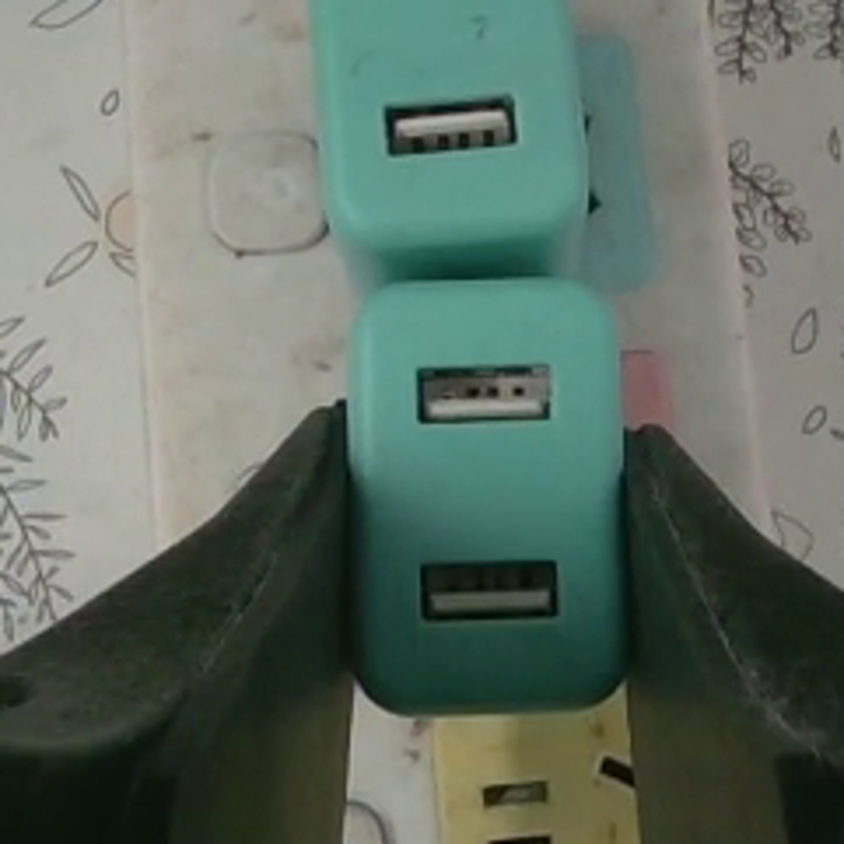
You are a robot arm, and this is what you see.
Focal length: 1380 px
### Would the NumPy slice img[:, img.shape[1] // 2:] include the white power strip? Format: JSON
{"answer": "no"}

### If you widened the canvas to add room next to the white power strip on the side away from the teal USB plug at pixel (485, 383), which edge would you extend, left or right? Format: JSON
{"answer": "left"}

